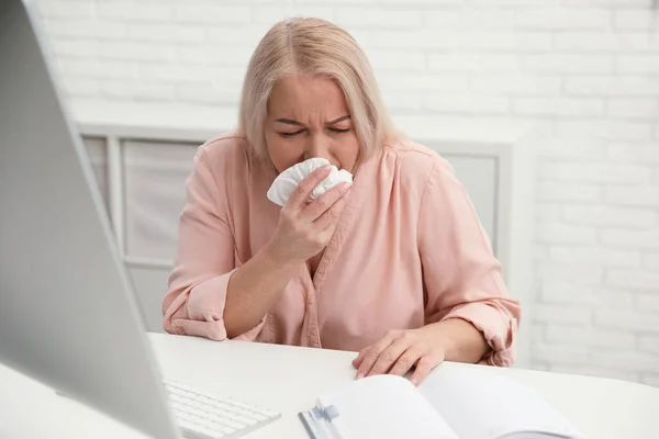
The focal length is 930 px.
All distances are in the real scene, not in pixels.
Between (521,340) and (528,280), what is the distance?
0.19m

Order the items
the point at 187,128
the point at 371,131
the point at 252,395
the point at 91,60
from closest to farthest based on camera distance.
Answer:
the point at 252,395, the point at 371,131, the point at 187,128, the point at 91,60

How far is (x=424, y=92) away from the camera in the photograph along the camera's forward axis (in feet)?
9.69

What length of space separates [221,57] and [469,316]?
190 centimetres

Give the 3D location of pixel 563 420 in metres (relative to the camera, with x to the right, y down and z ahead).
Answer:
(0.26, 0.23, 1.05)

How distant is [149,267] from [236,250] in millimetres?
1282

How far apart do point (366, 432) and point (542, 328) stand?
2061 mm

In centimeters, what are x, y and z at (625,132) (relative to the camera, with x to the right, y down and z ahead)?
(89, -26, 280)

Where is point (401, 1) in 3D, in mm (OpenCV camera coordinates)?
(225, -682, 2922)

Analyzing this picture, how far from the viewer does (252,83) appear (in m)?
1.56

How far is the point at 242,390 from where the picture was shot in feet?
4.07

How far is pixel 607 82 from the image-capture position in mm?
2793

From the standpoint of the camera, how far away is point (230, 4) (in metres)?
3.07

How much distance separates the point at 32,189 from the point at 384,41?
2399 mm

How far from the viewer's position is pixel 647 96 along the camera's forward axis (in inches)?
109

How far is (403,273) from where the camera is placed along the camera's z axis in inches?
62.5

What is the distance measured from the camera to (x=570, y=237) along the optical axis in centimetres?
289

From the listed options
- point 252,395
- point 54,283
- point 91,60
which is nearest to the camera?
point 54,283

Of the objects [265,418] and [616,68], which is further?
[616,68]

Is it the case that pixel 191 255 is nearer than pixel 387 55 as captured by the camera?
Yes

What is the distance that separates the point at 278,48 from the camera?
151cm

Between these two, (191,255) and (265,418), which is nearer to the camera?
(265,418)

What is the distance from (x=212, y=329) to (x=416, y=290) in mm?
360
